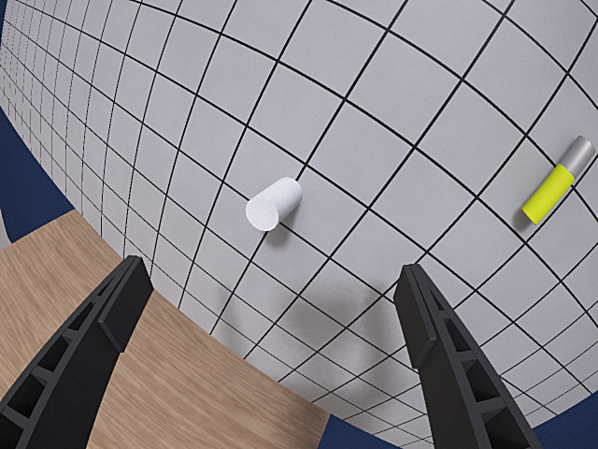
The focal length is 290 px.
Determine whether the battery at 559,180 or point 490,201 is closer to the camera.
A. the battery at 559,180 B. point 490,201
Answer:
A. the battery at 559,180
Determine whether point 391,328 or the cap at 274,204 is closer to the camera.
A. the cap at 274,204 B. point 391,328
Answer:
A. the cap at 274,204
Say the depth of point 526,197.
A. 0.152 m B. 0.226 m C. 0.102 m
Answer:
C. 0.102 m
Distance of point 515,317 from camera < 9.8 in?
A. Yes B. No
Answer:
A. Yes
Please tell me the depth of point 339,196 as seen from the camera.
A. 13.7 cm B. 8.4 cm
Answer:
A. 13.7 cm
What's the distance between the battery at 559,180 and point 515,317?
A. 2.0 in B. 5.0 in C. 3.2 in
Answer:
C. 3.2 in
